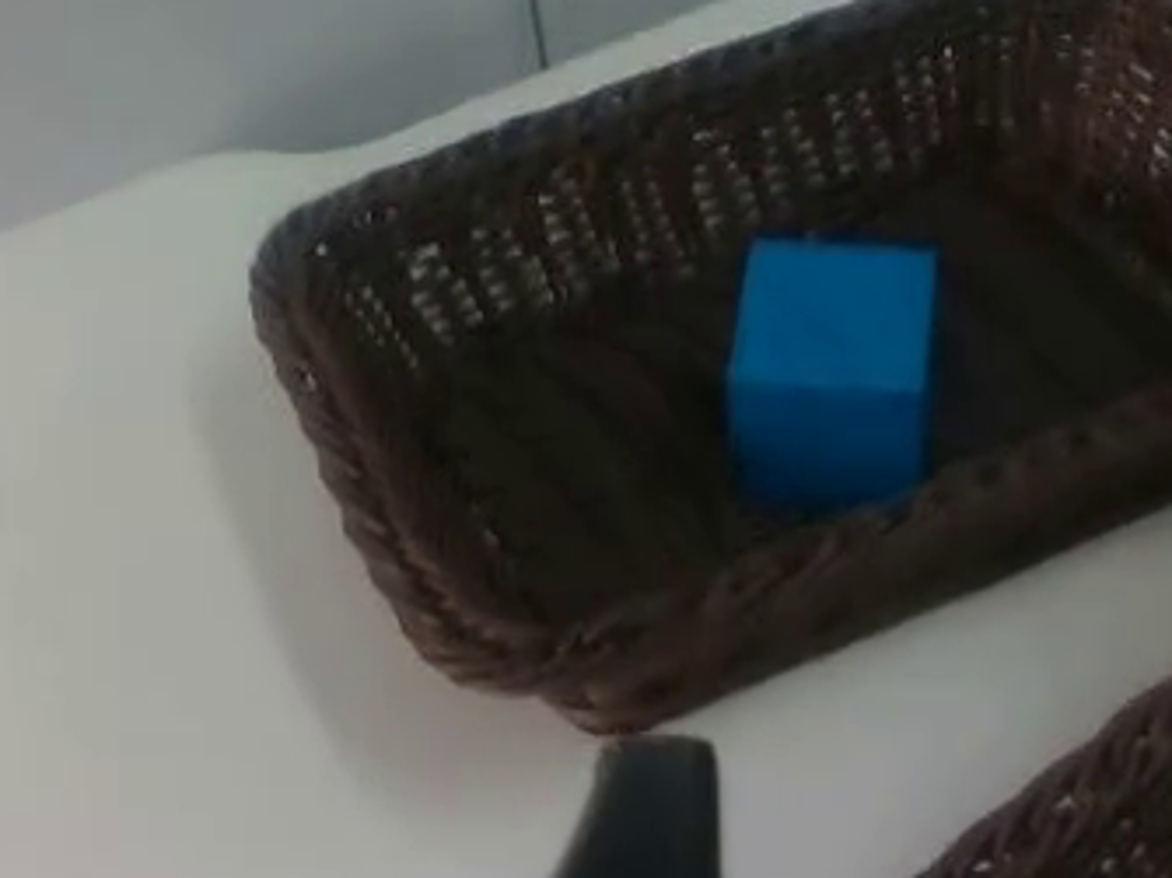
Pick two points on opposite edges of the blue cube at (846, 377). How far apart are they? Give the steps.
Physical size ≈ 5.0 cm
Endpoints: (729, 373), (928, 381)
Size in pixels = √((928 - 729)² + (381 - 373)²) = 199 px
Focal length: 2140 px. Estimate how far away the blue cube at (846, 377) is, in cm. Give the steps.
Distance = focal length × physical size / size in pixels = 2140 × 5.0 / 199 = 53.8 cm
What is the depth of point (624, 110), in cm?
62.0
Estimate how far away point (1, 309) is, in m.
0.689
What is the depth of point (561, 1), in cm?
77.7
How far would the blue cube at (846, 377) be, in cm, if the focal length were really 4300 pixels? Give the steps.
Distance = focal length × physical size / size in pixels = 4300 × 5.0 / 199 = 108.0 cm
